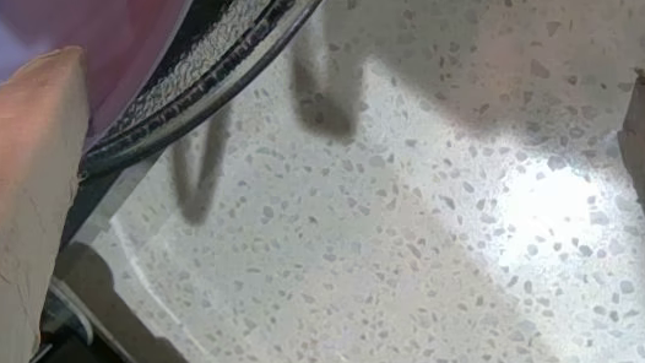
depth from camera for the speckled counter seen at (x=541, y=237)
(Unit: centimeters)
19.9 cm
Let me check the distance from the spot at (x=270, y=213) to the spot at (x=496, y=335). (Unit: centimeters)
7.0 cm
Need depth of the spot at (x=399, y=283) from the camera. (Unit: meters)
0.221 m
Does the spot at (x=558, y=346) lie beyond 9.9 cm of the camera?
yes
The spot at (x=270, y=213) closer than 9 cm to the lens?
no
